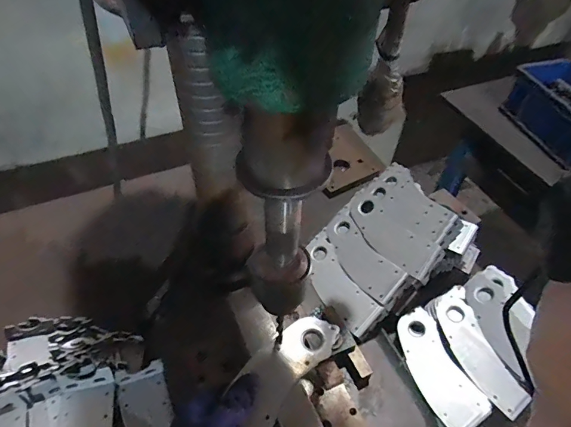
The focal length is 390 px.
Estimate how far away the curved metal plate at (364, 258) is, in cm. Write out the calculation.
Edge pixels: (330, 221), (395, 295)
True span ≈ 16.3 cm
Apparent span = sqrt((395 - 330)^2 + (295 - 221)^2) = 98 px
Distance = focal length * true span / apparent span = 390 * 16.3 / 98 = 64.9 cm
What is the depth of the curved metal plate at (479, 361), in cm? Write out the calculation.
Edge pixels: (442, 295), (517, 417)
True span ≈ 21.7 cm
Apparent span = sqrt((517 - 442)^2 + (417 - 295)^2) = 143 px
Distance = focal length * true span / apparent span = 390 * 21.7 / 143 = 59.2 cm
